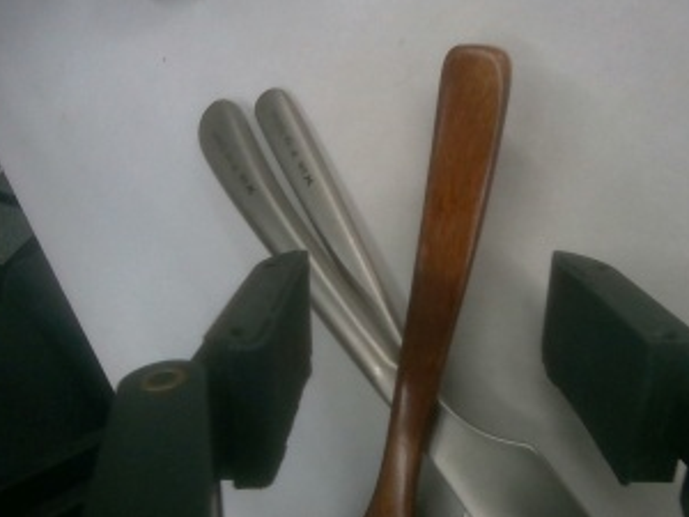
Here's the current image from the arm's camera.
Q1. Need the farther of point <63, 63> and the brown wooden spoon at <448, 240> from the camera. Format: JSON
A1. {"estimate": "point <63, 63>"}

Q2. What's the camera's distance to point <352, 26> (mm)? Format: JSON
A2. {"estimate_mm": 156}

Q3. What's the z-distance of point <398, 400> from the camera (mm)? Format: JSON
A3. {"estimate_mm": 114}

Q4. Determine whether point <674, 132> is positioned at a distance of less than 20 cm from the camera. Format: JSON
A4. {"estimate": true}

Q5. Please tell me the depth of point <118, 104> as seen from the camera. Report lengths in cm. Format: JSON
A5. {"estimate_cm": 19.0}

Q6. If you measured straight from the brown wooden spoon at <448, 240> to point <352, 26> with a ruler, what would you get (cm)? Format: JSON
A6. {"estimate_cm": 8.4}

